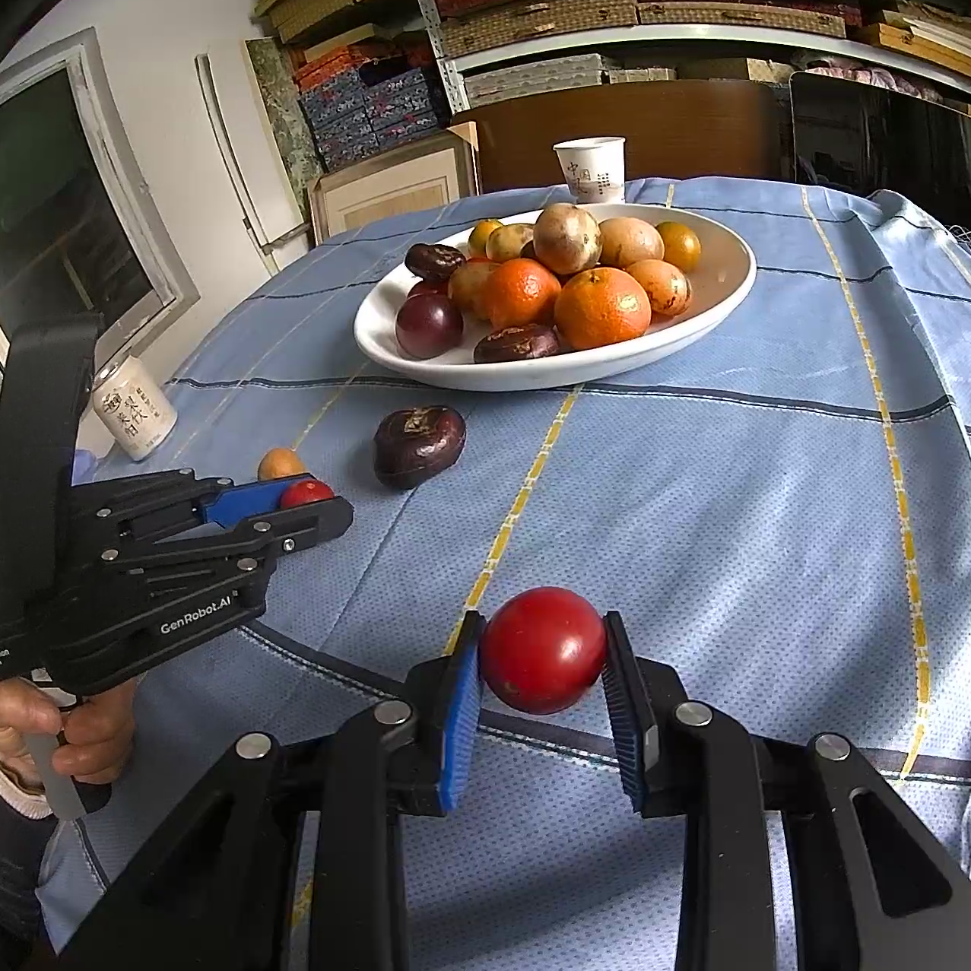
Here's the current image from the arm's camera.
Given the location of the cloth @ [868, 512], the move that brings the tomato @ [543, 642] there in camera terms is 13 centimetres right, 3 centimetres up and 5 centimetres forward.
the depth move for the tomato @ [543, 642] to reach the round tan fruit @ [564, 233], relative to the camera, is farther
The photo shows the cloth @ [868, 512], relative to the round tan fruit @ [564, 233], on the right.
Looking at the image, the round tan fruit @ [564, 233] is positioned relative to the tomato @ [543, 642] in this vertical direction: up.
